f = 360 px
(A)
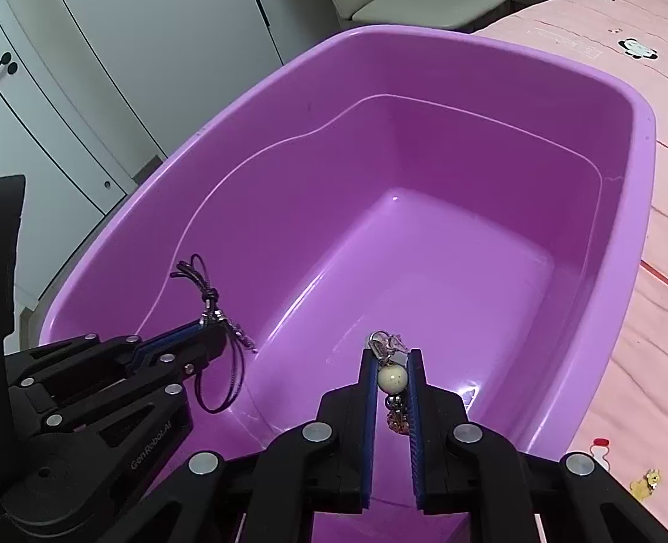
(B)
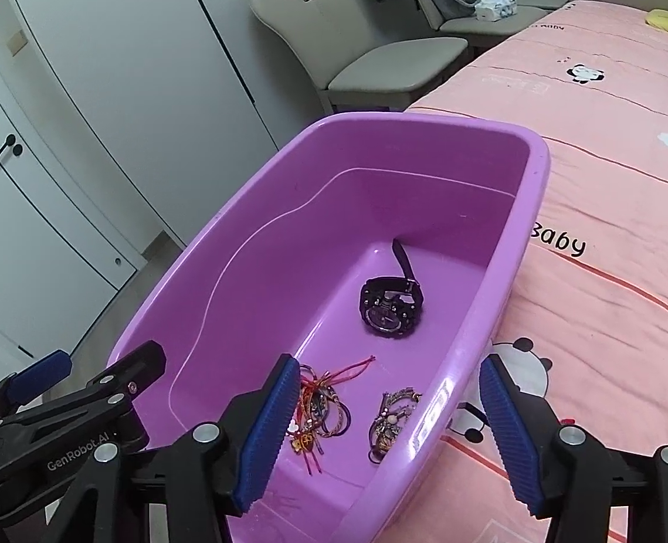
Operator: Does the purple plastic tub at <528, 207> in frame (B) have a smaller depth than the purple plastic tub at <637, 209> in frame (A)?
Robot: No
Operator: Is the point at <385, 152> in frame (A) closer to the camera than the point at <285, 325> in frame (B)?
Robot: Yes
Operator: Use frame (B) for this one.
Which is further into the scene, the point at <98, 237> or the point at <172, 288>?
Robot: The point at <98, 237>
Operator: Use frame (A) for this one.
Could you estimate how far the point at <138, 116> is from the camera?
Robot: Approx. 37.1 in
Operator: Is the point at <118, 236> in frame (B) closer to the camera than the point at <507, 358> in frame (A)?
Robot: No
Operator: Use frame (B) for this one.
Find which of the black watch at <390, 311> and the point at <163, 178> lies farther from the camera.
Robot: The point at <163, 178>
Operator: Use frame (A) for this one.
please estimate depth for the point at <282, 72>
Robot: Approx. 9.5 in
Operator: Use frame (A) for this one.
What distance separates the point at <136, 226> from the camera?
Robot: Approx. 8.2 in
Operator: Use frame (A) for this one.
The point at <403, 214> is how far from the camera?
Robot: Approx. 14.5 in
